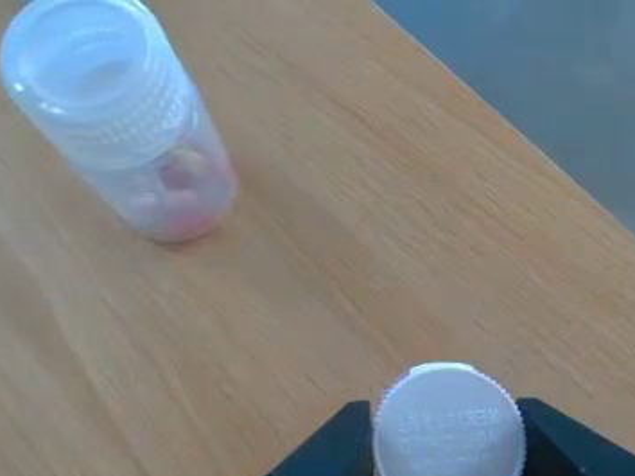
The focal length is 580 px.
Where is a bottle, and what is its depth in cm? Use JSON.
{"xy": [124, 126], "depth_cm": 12.3}
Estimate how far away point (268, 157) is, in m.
0.172
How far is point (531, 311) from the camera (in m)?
0.165
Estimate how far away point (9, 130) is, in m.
0.169
